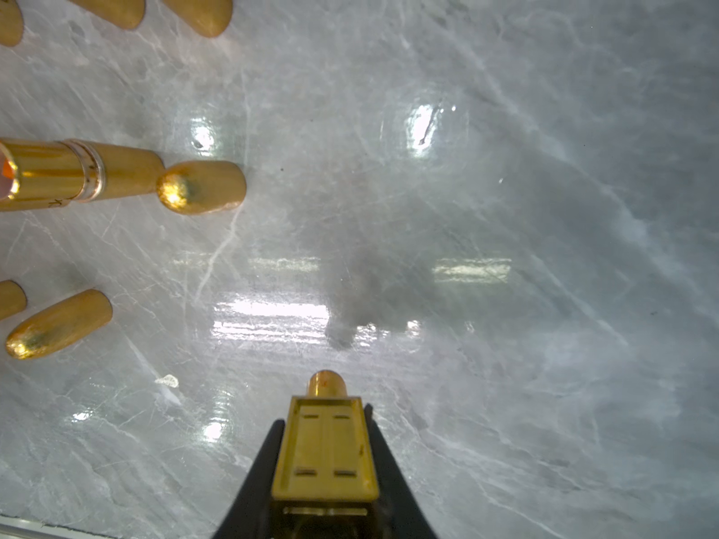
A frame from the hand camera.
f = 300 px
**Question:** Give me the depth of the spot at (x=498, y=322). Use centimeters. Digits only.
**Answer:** 13.6

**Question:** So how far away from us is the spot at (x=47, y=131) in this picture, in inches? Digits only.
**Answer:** 4.8

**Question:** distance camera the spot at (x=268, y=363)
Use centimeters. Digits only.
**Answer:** 14.8

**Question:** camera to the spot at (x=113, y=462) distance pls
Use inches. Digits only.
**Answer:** 6.8

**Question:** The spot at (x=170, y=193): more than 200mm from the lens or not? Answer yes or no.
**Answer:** No.

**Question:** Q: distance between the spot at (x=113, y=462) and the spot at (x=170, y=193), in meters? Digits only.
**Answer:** 0.183

